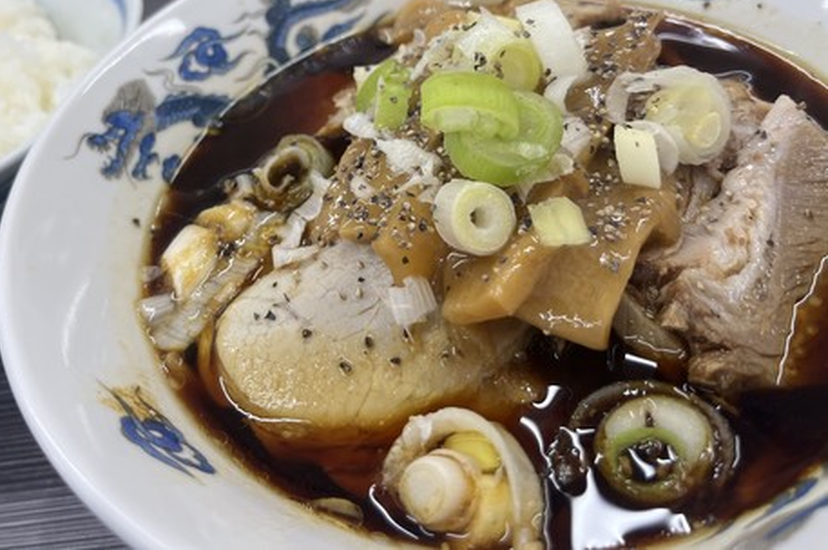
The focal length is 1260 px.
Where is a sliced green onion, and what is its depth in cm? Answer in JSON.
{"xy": [678, 109], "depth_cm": 25.9}
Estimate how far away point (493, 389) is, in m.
0.25
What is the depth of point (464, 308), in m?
0.24
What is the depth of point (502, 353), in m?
0.26
